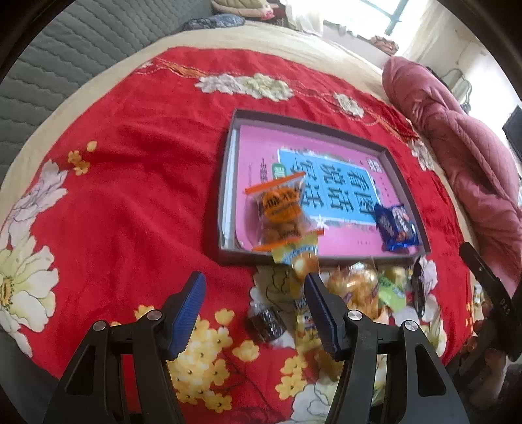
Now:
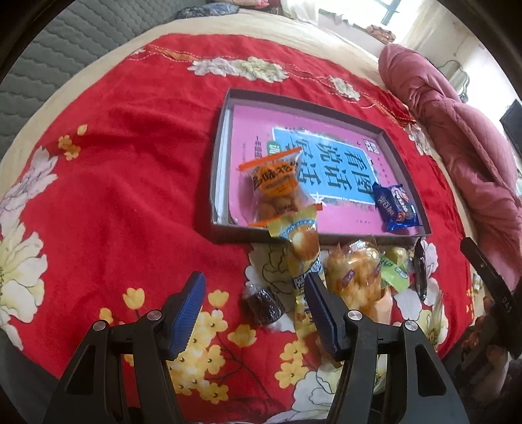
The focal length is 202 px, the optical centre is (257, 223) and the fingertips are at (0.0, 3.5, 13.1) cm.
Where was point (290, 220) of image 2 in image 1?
[293, 247]
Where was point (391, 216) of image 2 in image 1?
[391, 236]
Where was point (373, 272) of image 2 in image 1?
[371, 293]
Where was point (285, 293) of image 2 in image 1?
[286, 312]
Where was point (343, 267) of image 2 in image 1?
[342, 290]
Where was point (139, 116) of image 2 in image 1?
[147, 135]
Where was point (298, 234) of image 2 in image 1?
[299, 260]
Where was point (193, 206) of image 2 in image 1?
[201, 229]
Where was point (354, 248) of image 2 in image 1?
[354, 270]
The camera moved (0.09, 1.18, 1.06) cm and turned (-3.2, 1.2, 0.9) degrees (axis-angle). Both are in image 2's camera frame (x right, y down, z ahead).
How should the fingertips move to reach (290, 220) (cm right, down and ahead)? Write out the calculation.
In image 1: (293, 247)
Lens distortion: small
With the camera's turn undone = (293, 247) rotated by (3.2, -1.2, -0.9) degrees = (289, 235)
Shift in y = 235 - 220 = 15 px
Pixels from centre = 235 - 223 = 12 px
Depth = (focal length * move down - pixels from centre * move ahead) / shift = (202 * 1.18 - 12 * 1.06) / 15 = (238.36 - 12.72) / 15 = 225.64 / 15 = 15.0 cm
Right of the camera = (x - centre x) * depth / focal length = (290 - 257) * 15.0 / 202 = 2.5 cm
Down from the camera = (y - centre y) * depth / focal length = (220 - 223) * 15.0 / 202 = -0.2 cm
Offset = (right, down, depth) - fingertips = (2.5, -0.2, 15.0) - (0.0, 3.5, 13.1) = (2.5, -3.7, 1.9) cm
Is that point where the fingertips would close? no
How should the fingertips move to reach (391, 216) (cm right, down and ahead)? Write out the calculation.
In image 1: (391, 236)
Lens distortion: too large to triangulate
Estimated depth ~ 22.3 cm
Right of the camera ~ 17.8 cm
Down from the camera ~ -0.9 cm
Offset = (right, down, depth) - fingertips = (17.8, -0.9, 22.3) - (0.0, 3.5, 13.1) = (17.8, -4.4, 9.2) cm
Is that point where the fingertips would close? no
